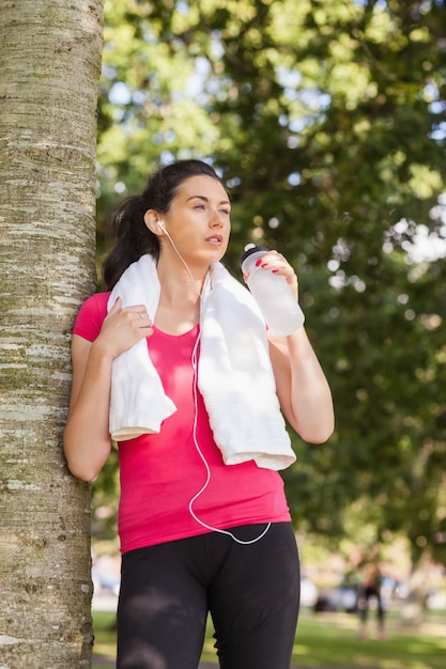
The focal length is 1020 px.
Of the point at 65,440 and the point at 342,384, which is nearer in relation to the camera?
the point at 65,440

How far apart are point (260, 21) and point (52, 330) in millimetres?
7324

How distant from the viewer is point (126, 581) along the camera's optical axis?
277 centimetres

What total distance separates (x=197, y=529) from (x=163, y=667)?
36 cm

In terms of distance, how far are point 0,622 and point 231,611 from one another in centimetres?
64

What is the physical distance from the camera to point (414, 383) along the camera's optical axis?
468 inches

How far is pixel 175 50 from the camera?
46.4 feet

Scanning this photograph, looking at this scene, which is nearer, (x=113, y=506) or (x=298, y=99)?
(x=298, y=99)

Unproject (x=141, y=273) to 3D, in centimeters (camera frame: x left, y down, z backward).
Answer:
(25, -19, -314)

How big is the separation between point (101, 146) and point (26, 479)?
11.6 metres

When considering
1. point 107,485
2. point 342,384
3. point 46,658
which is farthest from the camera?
point 107,485

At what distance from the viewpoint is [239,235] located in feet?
32.9

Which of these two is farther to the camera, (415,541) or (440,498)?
(440,498)

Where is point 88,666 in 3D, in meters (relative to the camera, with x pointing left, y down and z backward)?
(0.40, 0.98, -3.02)

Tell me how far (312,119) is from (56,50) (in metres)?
9.00

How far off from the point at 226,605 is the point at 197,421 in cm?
51

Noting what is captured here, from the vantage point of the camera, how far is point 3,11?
338 centimetres

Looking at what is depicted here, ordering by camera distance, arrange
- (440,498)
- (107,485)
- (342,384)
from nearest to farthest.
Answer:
1. (342,384)
2. (107,485)
3. (440,498)

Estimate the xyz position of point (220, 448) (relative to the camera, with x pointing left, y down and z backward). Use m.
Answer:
(0.01, 0.31, -2.79)

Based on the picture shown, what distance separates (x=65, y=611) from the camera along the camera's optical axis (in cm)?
293

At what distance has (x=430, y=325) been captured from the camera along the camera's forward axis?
11938mm

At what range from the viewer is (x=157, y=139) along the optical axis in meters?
15.4

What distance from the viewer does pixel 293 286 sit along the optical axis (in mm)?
3109
